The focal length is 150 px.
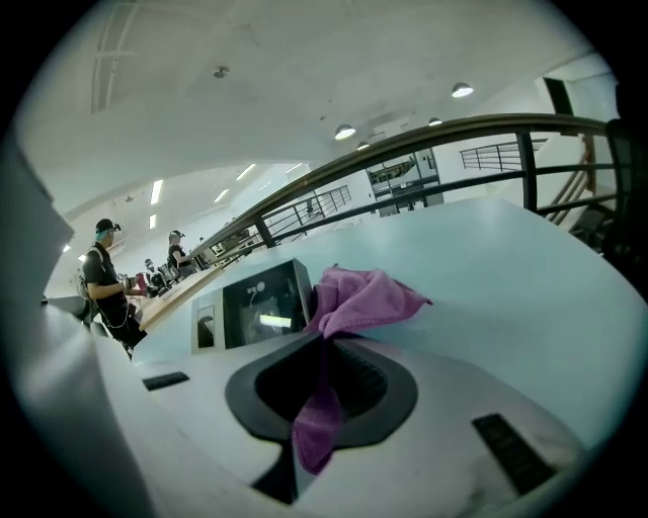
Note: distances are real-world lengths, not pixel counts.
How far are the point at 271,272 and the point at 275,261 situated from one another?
1.469 ft

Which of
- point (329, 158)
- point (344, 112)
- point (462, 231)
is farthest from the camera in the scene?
point (329, 158)

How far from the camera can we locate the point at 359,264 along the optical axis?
0.316 metres

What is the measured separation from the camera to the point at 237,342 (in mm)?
122

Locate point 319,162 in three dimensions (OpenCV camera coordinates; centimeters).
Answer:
(-19.0, -327.6, 495.7)

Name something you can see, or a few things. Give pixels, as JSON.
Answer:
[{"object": "cloth", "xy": [355, 300]}]

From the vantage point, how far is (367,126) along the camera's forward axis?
4.302 m

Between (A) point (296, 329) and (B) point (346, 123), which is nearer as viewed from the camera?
(A) point (296, 329)

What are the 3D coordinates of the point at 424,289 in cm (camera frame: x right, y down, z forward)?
(13.7, 4.9, 18.4)

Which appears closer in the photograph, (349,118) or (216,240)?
(216,240)

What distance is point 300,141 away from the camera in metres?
3.617

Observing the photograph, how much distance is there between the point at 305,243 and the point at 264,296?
0.506 meters

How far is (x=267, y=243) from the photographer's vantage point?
0.964 m

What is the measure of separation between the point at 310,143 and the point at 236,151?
2.582 metres

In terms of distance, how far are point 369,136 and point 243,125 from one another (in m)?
4.384

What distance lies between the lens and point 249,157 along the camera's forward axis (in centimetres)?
256.3

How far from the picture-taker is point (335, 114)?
10.882 ft

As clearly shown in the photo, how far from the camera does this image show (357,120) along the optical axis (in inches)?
153.30
